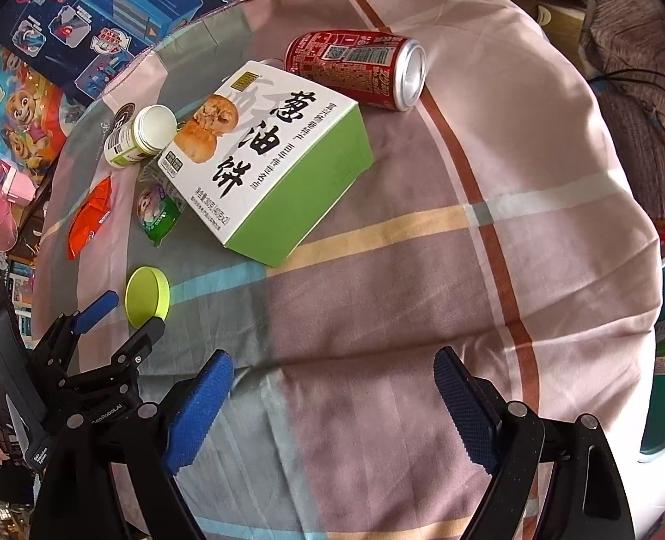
Q1. Where in the image can you see a red drink can?
A1. <356, 69>

Q2. i need the depth for the point at <378, 313>
(Unit: inches) No need to be exact.
A2. 6 in.

